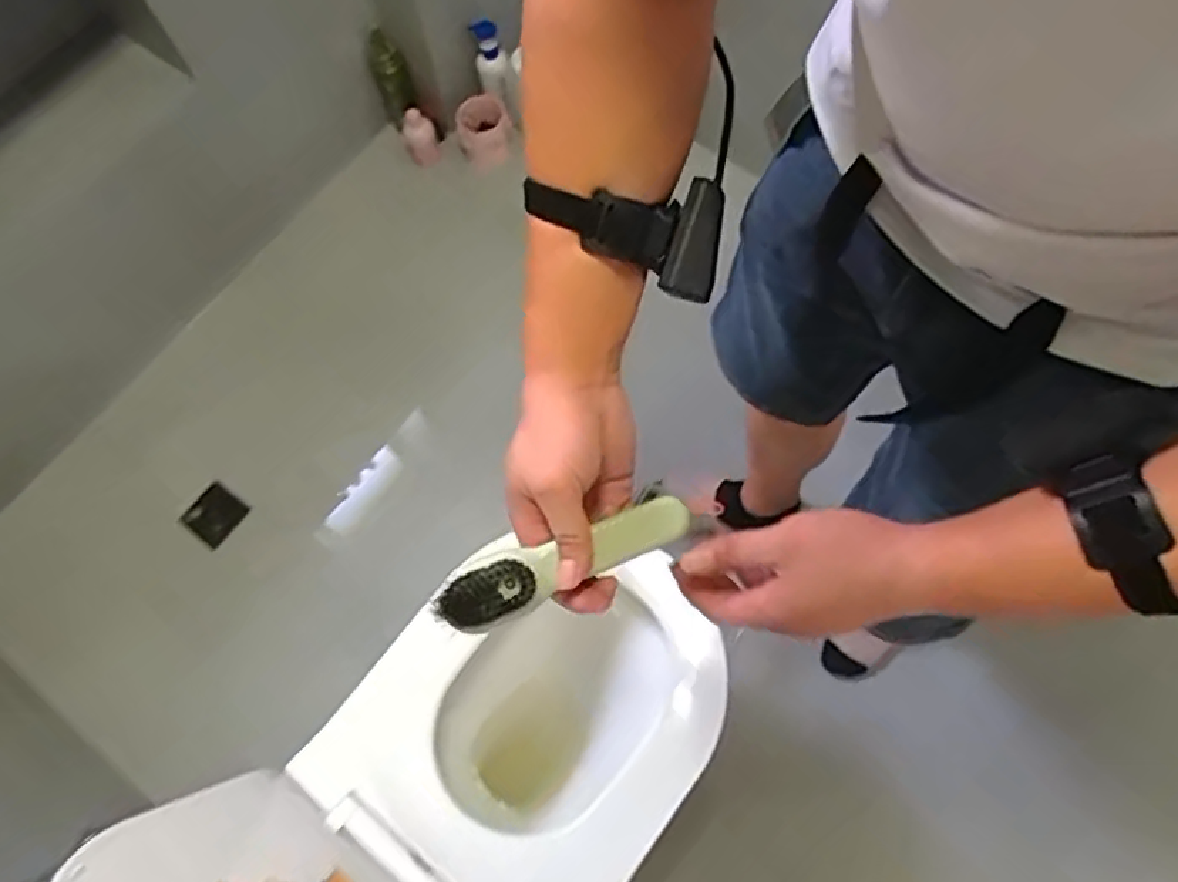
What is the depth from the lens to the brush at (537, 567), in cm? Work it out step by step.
Edges: (436, 616), (683, 502)
Actual span parallel to the image plane ~ 17.0 cm
Span in the image = sqrt((683 - 436)**2 + (616 - 502)**2) = 272 px
Focal length ~ 810 px
Distance = focal length * actual span / span in the image = 810 * 17.0 / 272 = 50.6 cm
